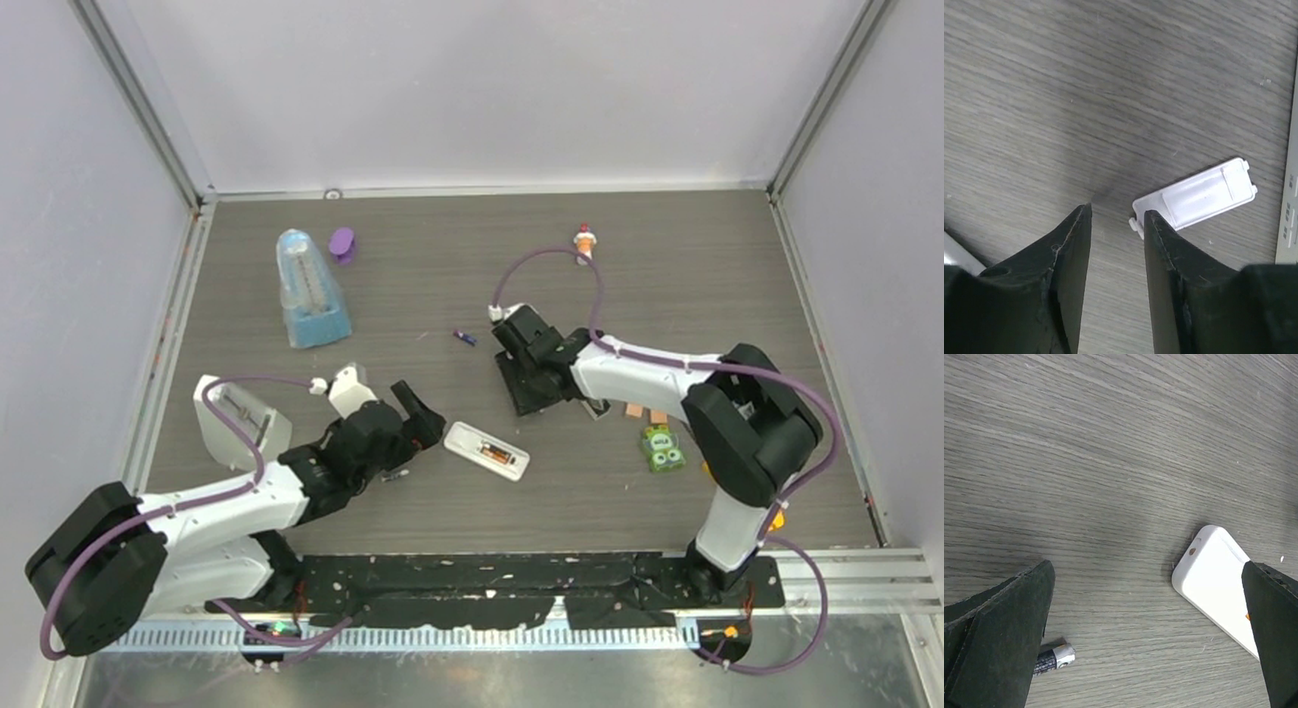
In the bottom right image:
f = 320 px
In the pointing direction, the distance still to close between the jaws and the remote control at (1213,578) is 2.2 cm.
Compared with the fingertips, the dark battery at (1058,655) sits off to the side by 4.7 cm left.
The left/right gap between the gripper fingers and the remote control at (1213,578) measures 3.6 cm right.
